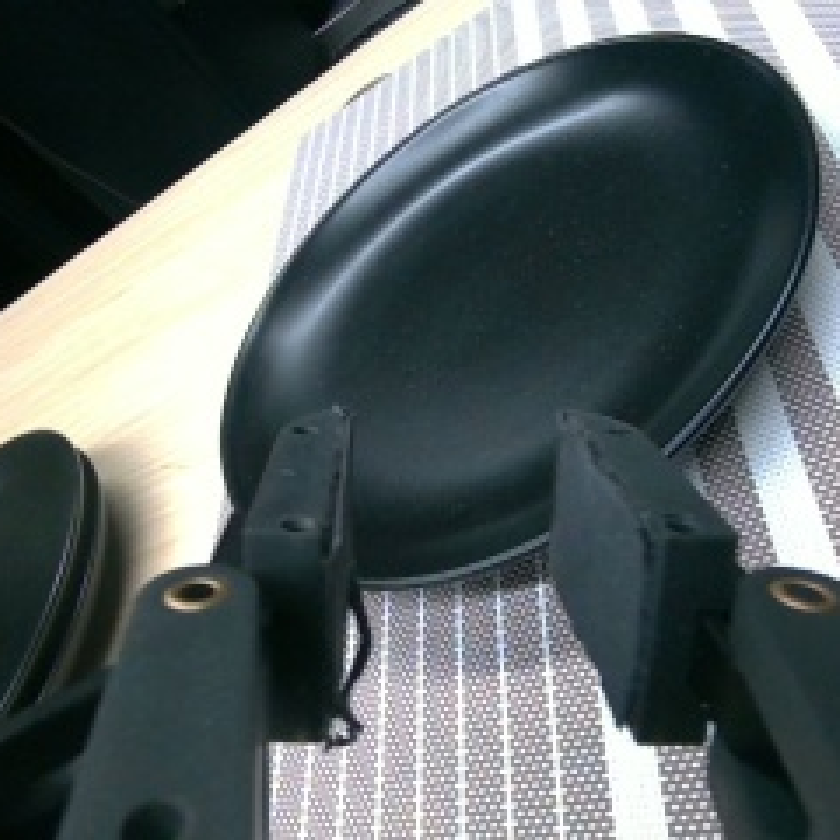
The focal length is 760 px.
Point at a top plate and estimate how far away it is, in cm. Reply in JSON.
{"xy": [551, 267], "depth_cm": 25.7}
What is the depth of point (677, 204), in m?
0.233
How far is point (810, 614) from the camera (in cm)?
6.7
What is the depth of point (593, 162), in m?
0.269
